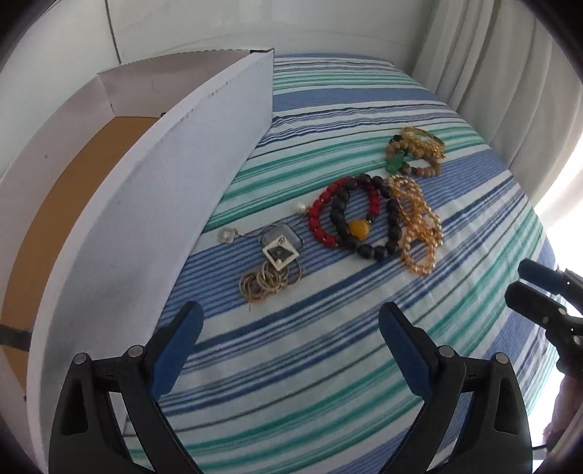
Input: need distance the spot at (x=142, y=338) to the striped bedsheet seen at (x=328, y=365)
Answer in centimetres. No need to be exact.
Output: The distance is about 13 centimetres.
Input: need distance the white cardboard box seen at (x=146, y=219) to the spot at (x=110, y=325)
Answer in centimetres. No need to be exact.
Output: The distance is about 6 centimetres.
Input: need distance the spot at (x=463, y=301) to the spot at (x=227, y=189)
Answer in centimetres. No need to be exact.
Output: The distance is about 24 centimetres.
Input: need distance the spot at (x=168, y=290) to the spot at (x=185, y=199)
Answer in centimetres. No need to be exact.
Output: The distance is about 7 centimetres.
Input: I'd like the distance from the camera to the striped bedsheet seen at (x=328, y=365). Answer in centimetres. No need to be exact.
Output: 14 centimetres from the camera.
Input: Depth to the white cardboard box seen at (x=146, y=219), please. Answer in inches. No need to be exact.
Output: That's 4 inches.
